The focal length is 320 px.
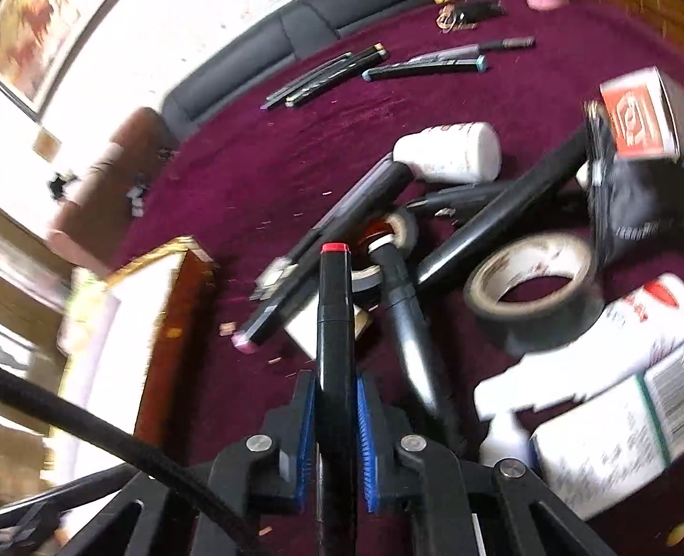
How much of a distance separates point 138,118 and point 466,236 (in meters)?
1.921

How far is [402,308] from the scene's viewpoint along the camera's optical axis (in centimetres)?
13.6

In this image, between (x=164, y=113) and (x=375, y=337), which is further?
(x=164, y=113)

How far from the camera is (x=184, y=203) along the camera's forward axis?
0.424 metres

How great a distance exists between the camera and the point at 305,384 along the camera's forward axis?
0.349ft

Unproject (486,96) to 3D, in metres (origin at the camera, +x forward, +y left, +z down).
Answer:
(0.220, -0.120, -0.152)

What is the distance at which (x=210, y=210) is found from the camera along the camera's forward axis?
35.5 centimetres

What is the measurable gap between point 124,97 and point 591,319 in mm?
2193

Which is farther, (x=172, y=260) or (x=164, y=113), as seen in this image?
(x=164, y=113)

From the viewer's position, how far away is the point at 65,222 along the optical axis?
3.114 ft

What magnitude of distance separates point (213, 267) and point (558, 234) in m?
0.267

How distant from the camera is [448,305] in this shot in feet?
0.497

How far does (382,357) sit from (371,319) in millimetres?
22

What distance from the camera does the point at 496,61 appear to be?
0.239 meters

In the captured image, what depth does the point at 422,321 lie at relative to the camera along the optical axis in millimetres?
132

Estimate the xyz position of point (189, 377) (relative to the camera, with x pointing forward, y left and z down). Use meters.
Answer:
(0.224, 0.119, 0.076)

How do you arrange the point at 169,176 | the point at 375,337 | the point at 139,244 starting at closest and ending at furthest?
the point at 375,337 → the point at 139,244 → the point at 169,176

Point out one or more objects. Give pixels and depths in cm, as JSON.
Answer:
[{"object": "table", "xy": [255, 175], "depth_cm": 33.9}, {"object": "red-capped marker", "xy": [333, 333], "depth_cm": 12.0}]
